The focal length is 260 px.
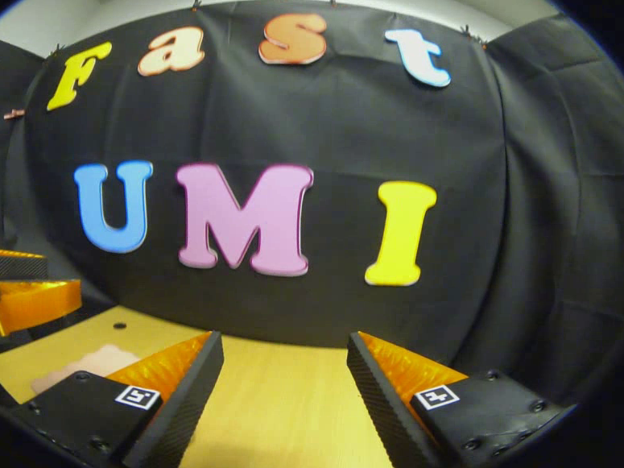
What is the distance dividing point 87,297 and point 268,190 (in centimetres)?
91.3

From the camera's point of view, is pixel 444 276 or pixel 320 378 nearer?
pixel 320 378

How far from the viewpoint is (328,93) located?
58.2cm

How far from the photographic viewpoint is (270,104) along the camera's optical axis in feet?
1.908

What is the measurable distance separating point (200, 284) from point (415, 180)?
665 millimetres

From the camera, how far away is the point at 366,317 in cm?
68.7

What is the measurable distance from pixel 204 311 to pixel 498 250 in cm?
94.7

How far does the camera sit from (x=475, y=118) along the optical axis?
23.41 inches

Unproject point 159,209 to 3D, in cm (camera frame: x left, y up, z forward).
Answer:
(41.6, 7.6, 61.7)

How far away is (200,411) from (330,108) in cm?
68.7

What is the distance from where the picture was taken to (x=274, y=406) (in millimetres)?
469

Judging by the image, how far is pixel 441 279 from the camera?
2.183 feet

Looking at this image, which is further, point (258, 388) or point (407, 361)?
point (258, 388)

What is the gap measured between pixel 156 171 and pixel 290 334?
0.664 m

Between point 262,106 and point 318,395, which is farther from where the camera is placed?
point 262,106

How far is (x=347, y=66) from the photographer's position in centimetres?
57.4

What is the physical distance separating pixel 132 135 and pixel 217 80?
317 millimetres

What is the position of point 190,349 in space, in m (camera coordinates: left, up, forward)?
(0.062, -0.071, 0.113)

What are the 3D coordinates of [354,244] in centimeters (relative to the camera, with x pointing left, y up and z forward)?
(-10.7, -3.0, 63.8)

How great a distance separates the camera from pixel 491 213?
0.637m

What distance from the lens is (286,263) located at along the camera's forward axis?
64.1 cm
